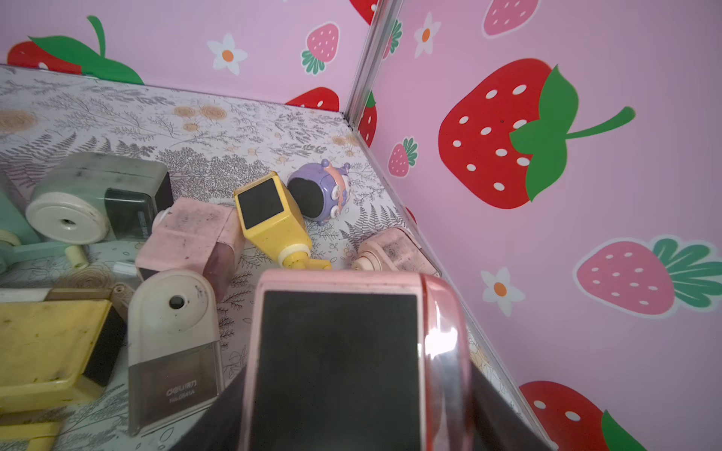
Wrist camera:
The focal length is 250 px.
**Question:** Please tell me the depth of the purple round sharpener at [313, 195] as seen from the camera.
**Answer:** about 30.6cm

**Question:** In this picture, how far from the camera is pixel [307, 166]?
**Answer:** about 32.1cm

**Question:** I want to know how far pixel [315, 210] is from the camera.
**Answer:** about 31.1cm

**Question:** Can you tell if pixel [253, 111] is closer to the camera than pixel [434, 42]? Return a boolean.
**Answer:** false

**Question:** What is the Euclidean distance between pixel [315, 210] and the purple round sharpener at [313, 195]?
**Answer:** about 1.8cm

